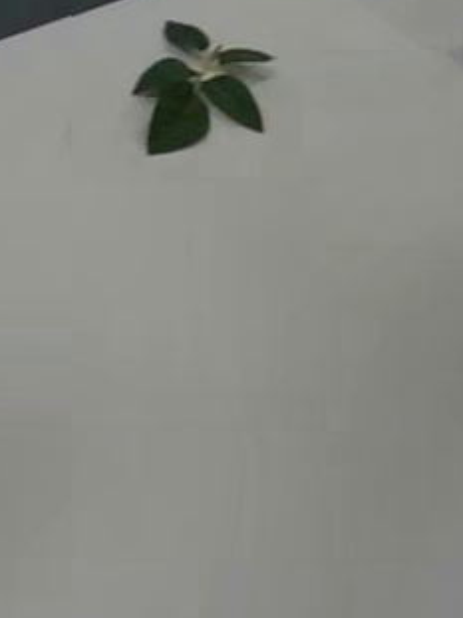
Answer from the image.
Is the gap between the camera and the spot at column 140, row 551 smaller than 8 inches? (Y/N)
N
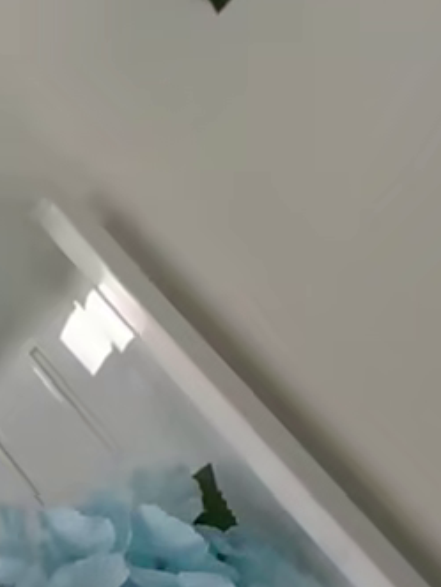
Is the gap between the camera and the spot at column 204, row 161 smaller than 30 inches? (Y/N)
Y
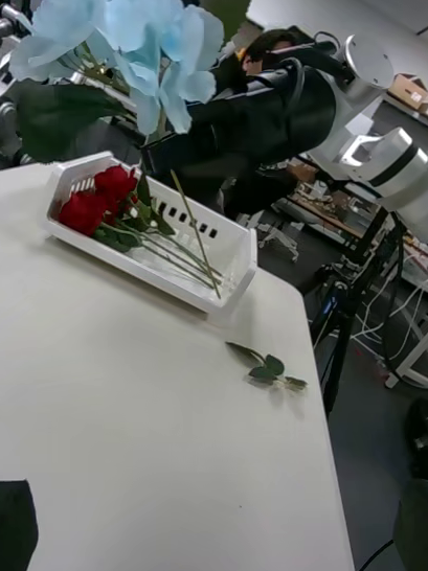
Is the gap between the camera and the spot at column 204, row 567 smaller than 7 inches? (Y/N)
N
